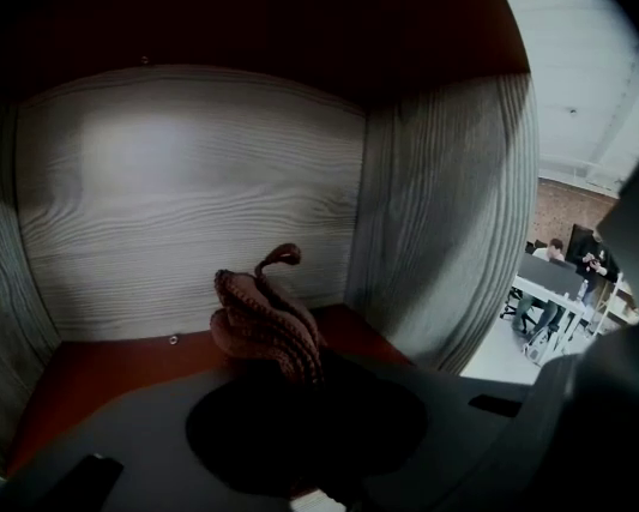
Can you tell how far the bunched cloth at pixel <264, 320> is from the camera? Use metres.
0.084 m
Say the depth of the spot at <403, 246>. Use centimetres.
13.1 cm
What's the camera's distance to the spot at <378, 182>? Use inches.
5.8 in
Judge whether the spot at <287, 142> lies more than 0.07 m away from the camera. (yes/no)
yes
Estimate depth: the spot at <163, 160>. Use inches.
3.4 in
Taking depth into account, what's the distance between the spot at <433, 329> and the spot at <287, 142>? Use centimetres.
17.3 cm
